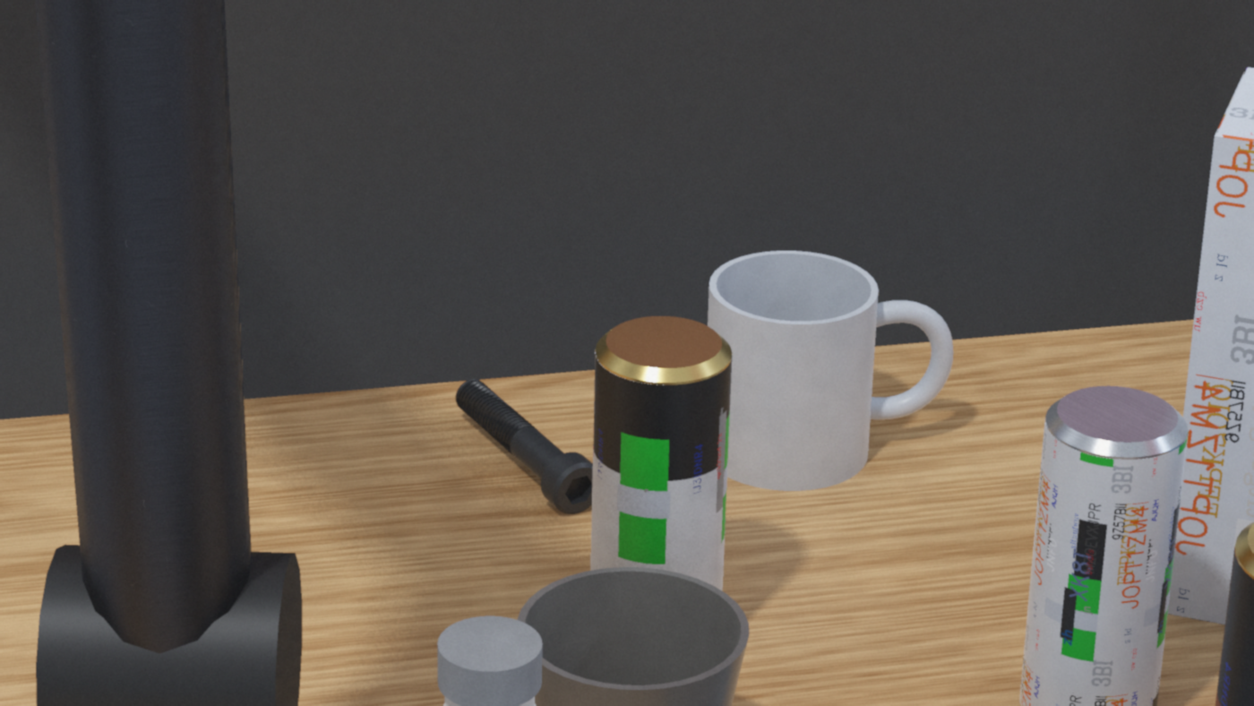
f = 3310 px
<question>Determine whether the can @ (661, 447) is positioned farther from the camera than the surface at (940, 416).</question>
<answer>no</answer>
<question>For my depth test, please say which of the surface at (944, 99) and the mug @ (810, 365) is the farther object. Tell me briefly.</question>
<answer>Farther: the surface at (944, 99)</answer>
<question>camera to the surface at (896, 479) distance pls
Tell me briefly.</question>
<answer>Close to 146 centimeters.</answer>
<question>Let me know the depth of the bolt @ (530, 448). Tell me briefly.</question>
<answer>About 144 centimeters from the camera.</answer>
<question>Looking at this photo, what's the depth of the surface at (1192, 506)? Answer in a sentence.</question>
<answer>It's roughly 134 centimeters from the lens.</answer>
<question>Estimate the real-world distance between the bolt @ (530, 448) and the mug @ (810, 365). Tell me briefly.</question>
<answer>Just about 13 centimeters.</answer>
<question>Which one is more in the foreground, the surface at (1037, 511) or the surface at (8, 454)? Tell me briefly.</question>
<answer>Going with the surface at (1037, 511).</answer>
